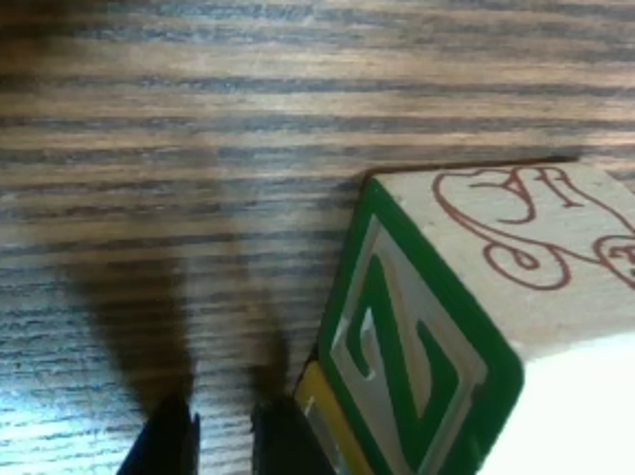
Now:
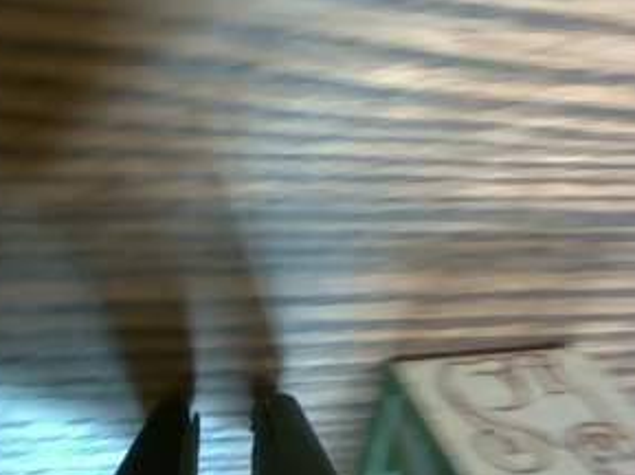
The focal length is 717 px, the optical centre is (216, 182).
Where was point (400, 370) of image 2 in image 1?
[383, 182]
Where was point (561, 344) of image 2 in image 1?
[573, 156]
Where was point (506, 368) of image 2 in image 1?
[512, 179]
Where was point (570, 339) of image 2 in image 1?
[583, 151]
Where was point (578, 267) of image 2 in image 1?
[603, 54]
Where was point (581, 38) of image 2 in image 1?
out of view
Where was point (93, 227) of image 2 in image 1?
out of view
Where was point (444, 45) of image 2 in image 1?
out of view
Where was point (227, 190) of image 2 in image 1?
out of view
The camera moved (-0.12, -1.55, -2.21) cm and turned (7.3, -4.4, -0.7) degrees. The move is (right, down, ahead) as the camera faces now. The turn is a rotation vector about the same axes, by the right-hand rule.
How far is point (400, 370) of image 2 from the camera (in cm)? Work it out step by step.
In image 1: (383, 182)
Lens distortion: small
With the camera's turn undone = (383, 182) rotated by (-7.3, 4.4, 0.7) degrees = (443, 277)
Shift in y = 277 - 370 = -93 px
Pixels from centre = 277 - 182 = 95 px
Depth = (focal length * move down - pixels from centre * move ahead) / shift = (717 * (-1.55) - 95 * (-2.21)) / (-93) = (-1111.35 - (-209.95)) / (-93) = -901.4 / (-93) = 9.7 cm
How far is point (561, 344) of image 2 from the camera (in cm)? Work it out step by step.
In image 1: (573, 156)
Lens distortion: small
With the camera's turn undone = (573, 156) rotated by (-7.3, 4.4, 0.7) degrees = (646, 253)
Shift in y = 253 - 344 = -91 px
Pixels from centre = 253 - 182 = 71 px
Depth = (focal length * move down - pixels from centre * move ahead) / shift = (717 * (-1.55) - 71 * (-2.21)) / (-91) = (-1111.35 - (-156.91)) / (-91) = -954.44 / (-91) = 10.5 cm
